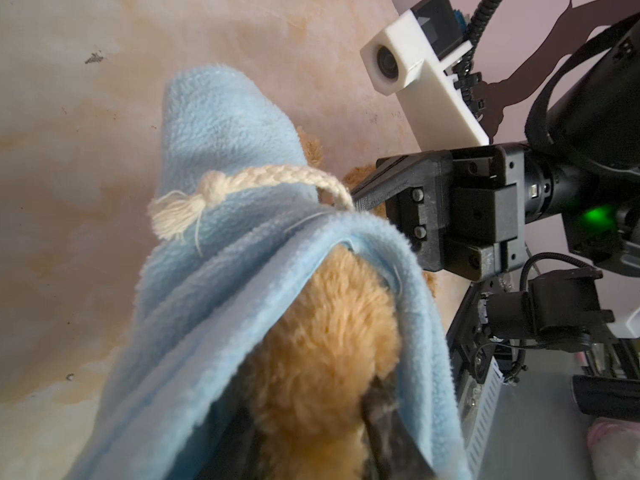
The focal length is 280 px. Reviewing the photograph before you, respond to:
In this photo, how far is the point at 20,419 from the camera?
0.483 feet

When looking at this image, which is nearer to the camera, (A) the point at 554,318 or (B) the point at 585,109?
(B) the point at 585,109

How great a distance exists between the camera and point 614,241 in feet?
0.624

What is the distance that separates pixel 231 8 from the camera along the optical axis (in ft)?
0.964

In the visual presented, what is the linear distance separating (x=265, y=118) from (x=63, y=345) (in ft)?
0.555

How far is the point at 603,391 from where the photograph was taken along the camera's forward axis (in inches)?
23.55

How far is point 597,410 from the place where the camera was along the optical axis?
0.606 metres

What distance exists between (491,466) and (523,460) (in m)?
0.097

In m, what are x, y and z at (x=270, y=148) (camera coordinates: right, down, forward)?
(-0.020, -0.035, 0.113)

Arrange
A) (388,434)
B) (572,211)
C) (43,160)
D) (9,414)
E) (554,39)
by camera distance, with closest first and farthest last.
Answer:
(388,434) → (9,414) → (43,160) → (572,211) → (554,39)

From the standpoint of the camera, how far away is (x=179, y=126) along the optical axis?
0.102 m

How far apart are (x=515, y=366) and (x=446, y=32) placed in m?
0.500

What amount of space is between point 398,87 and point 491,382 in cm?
44.2

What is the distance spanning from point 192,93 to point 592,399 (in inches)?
33.99

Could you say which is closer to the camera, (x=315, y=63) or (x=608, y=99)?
(x=608, y=99)

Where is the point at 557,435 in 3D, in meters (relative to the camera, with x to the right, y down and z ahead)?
(0.421, 0.324, 0.529)

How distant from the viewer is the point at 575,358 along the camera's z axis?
68.4cm

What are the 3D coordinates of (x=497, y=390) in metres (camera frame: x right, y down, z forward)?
(0.265, 0.209, 0.441)

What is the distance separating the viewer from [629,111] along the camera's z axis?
0.471 ft

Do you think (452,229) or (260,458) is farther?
(452,229)

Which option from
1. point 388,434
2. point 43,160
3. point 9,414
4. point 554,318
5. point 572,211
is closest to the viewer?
point 388,434

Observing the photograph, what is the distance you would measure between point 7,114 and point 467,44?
27.7 centimetres

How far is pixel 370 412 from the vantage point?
6.9 centimetres
